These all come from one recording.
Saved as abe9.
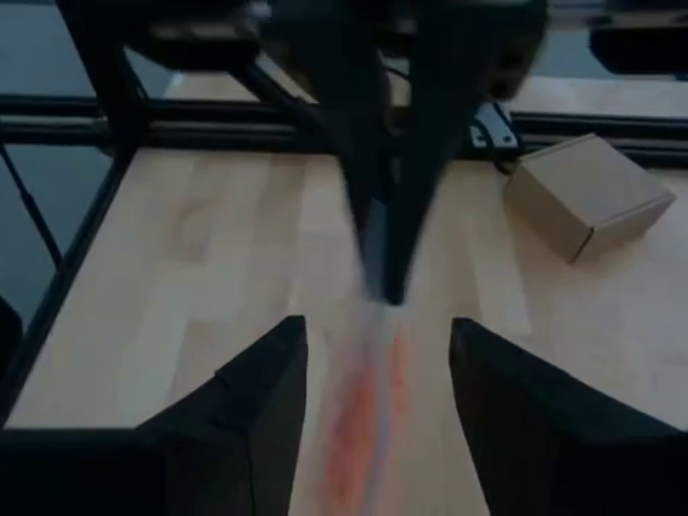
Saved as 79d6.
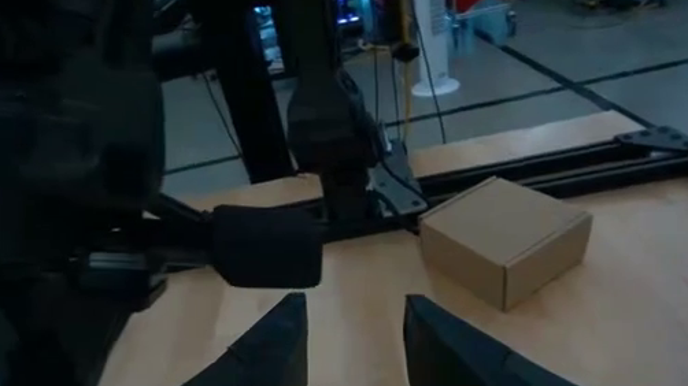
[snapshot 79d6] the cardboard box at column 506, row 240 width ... 13.2 cm
